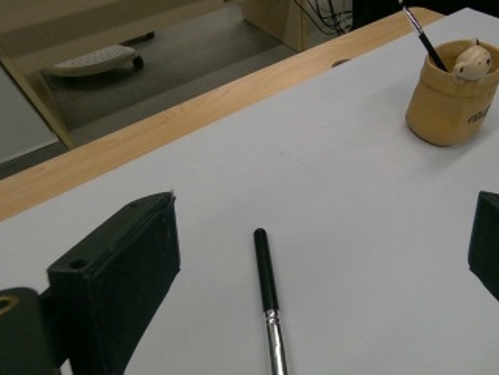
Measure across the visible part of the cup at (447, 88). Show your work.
True size ≈ 7.1 cm
Endpoints: (419, 78), (489, 104)
Size in the image = √((489 - 419)² + (104 - 78)²) = 75 px
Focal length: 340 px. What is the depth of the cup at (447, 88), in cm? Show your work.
Distance = focal length · true size / size in the image = 340 · 7.1 / 75 = 32.2 cm
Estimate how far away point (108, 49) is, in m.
1.69
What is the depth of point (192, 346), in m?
0.24
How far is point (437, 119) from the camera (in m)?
0.33
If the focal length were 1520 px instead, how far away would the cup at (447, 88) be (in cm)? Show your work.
Distance = focal length · true size / size in the image = 1520 · 7.1 / 75 = 143.9 cm
